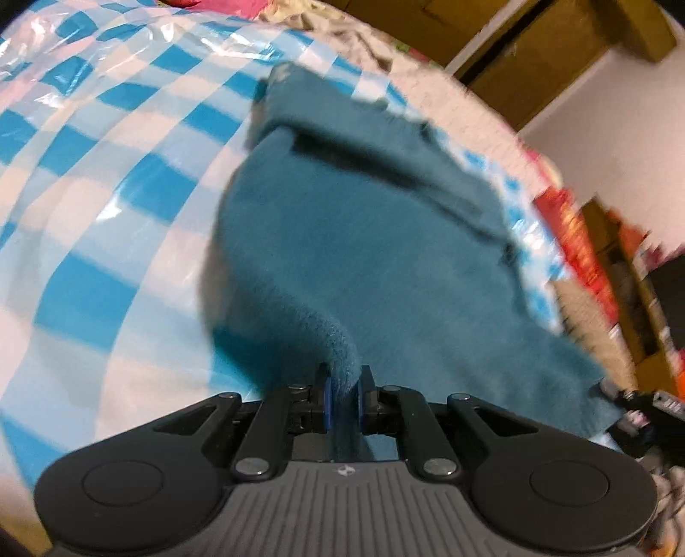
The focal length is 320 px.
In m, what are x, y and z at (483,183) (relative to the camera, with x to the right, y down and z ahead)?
(0.236, -0.195, 0.487)

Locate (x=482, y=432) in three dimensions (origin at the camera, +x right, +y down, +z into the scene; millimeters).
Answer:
(35, 34, 71)

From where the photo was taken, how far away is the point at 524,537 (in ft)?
0.12

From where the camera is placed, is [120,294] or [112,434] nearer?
[112,434]

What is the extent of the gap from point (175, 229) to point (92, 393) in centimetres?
12.5

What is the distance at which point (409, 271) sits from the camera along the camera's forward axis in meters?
0.29

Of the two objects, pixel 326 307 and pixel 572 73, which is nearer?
pixel 326 307

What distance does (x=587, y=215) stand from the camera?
1.38 meters

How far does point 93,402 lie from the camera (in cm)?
12.3

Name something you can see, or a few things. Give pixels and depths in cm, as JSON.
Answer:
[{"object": "teal fleece garment", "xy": [364, 257], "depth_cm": 27.3}, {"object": "blue-and-white checked plastic sheet", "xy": [107, 180], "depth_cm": 17.5}]

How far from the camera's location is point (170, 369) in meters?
0.16

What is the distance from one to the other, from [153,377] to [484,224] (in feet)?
1.43

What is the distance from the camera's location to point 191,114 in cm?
25.6

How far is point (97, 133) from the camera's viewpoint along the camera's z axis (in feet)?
0.62

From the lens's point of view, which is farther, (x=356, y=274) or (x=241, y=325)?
(x=356, y=274)

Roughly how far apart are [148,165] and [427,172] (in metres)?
0.31

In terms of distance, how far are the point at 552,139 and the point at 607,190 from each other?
865 millimetres

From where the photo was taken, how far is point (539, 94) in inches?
82.89
